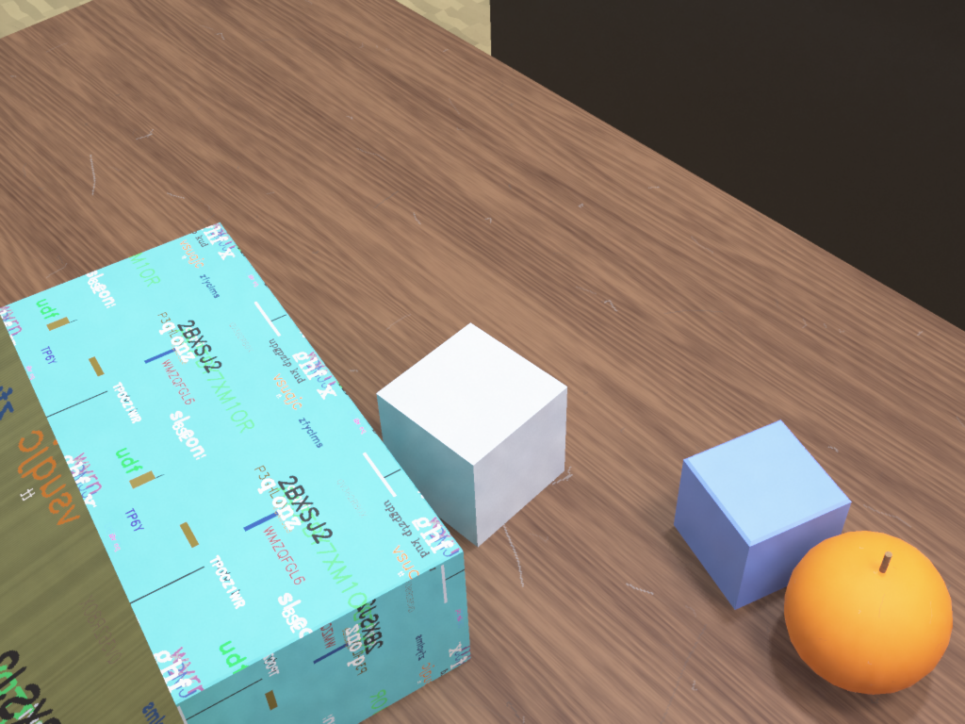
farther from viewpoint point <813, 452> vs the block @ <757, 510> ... point <813, 452>
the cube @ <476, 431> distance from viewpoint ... 18.9 inches
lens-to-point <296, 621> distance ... 15.7 inches
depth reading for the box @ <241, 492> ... 17.2 inches
